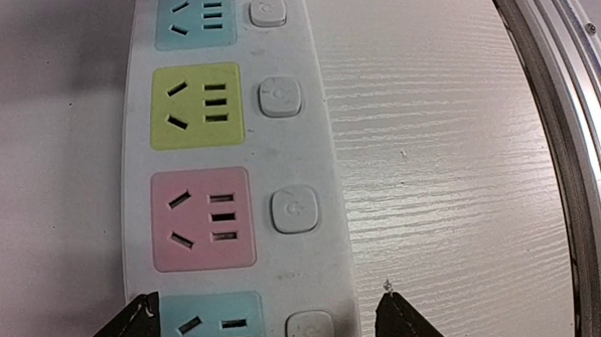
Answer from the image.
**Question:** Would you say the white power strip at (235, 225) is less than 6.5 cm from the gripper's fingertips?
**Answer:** yes

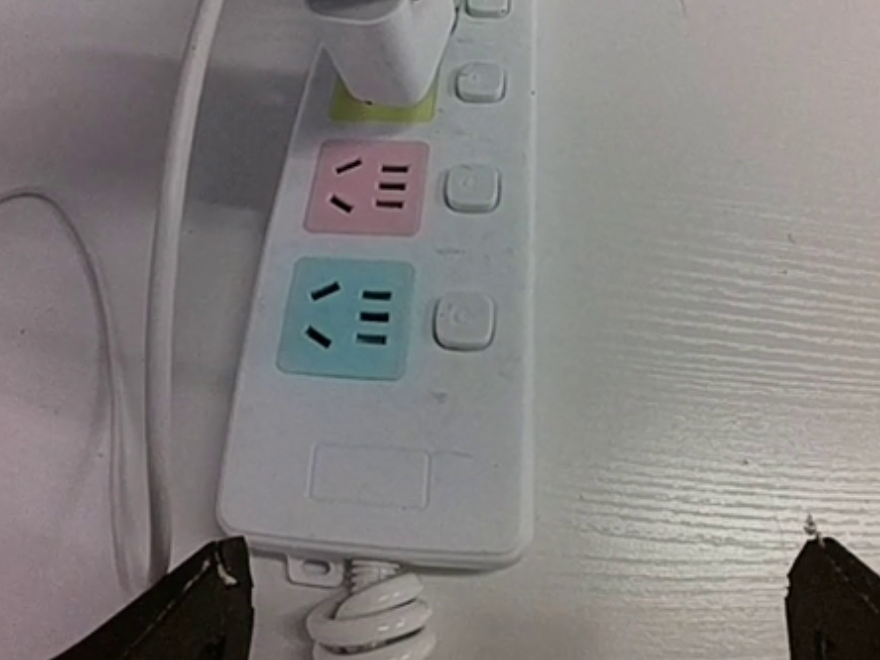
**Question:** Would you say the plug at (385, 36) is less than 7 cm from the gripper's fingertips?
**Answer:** no

